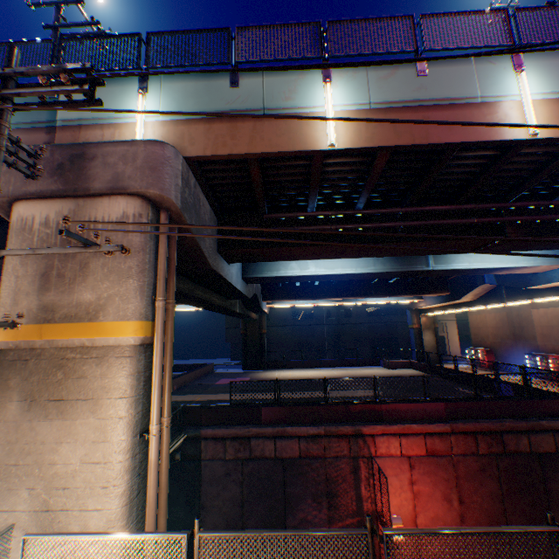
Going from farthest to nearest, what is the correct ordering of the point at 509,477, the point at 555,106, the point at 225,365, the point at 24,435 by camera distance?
the point at 225,365, the point at 509,477, the point at 555,106, the point at 24,435

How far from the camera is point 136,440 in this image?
5680 mm

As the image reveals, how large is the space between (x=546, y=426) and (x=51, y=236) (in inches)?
809

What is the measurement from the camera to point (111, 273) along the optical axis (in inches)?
236

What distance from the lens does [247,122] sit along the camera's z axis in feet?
24.3

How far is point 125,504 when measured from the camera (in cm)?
532

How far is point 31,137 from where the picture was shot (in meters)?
7.56

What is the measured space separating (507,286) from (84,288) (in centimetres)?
2390

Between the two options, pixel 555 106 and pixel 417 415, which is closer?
pixel 555 106

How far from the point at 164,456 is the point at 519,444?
52.7ft

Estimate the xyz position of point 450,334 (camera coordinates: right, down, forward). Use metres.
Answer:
(27.97, 9.08, 45.78)

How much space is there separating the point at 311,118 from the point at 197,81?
20.0 ft

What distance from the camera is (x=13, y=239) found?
6.25 m

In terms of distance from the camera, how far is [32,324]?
585cm

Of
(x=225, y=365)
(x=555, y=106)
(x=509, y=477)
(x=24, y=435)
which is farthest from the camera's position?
(x=225, y=365)

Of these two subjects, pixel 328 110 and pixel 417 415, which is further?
pixel 417 415

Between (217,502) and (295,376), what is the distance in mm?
16046

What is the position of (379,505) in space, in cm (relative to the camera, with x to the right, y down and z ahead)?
(466, 1051, 1302)

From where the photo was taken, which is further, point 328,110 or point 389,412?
point 389,412

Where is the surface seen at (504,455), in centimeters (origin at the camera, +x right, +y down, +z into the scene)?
(1062, 831, 1320)

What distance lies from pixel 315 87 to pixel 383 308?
44618mm

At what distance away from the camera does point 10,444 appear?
549 centimetres

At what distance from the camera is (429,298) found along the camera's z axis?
30.0m
